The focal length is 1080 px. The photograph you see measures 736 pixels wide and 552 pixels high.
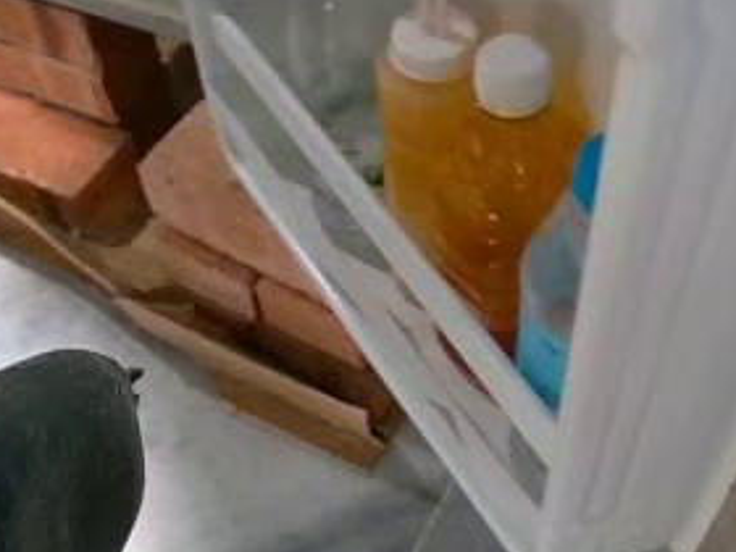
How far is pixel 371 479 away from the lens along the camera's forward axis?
2.788ft

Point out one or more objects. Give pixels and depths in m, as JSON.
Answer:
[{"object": "blue bottle", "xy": [553, 285], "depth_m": 0.390}]

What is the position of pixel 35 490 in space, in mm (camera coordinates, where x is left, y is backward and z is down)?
(24, -76, 15)

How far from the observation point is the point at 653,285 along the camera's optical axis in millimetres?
307

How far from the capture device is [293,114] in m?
0.534

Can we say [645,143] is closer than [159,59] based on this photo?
Yes

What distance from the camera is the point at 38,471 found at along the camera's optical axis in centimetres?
7.7

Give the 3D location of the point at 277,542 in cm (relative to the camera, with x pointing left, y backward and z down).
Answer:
(7.1, -82.3, 20.7)

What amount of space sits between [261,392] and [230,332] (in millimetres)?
57

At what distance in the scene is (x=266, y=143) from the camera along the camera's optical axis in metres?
0.597

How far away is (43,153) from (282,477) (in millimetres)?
378

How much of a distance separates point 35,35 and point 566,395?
741 millimetres

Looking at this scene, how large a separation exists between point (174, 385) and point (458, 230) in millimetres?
499

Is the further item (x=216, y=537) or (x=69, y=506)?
(x=216, y=537)

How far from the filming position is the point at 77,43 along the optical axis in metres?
0.938

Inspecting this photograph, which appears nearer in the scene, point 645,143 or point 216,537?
point 645,143

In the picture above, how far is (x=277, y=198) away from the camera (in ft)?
1.990

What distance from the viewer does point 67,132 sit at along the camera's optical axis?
3.296ft
